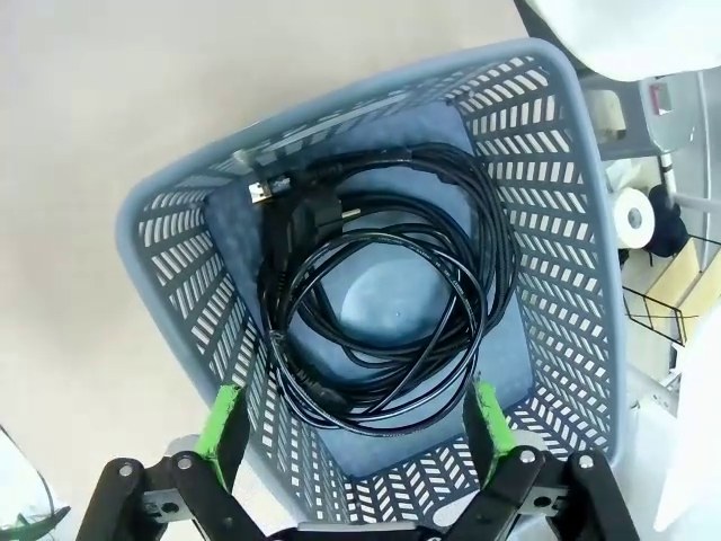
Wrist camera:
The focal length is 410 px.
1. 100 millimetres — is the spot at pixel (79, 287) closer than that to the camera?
no
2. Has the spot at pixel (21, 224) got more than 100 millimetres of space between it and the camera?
yes
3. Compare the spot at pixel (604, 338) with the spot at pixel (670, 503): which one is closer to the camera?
the spot at pixel (604, 338)
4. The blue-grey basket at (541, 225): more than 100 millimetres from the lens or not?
yes
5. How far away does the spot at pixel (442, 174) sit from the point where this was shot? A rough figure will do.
approx. 277 millimetres
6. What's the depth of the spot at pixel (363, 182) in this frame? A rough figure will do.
approx. 279 millimetres
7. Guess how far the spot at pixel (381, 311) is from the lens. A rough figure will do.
approx. 308 millimetres
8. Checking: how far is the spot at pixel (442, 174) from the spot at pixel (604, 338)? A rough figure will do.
approx. 157 millimetres
